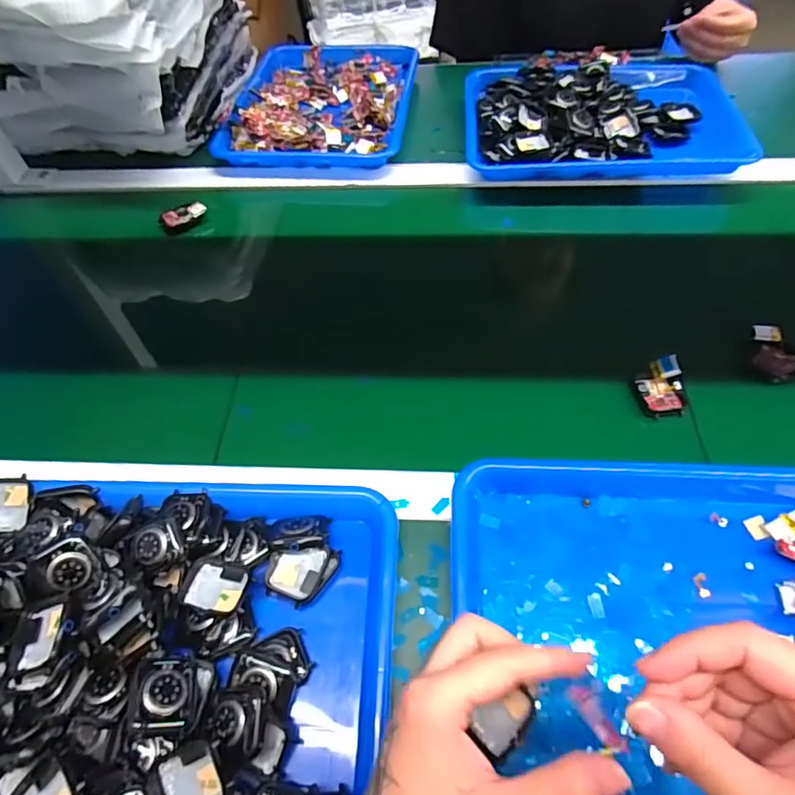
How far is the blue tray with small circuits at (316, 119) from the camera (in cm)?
77.5
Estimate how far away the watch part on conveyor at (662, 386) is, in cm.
46.9
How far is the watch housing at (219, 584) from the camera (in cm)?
37.1
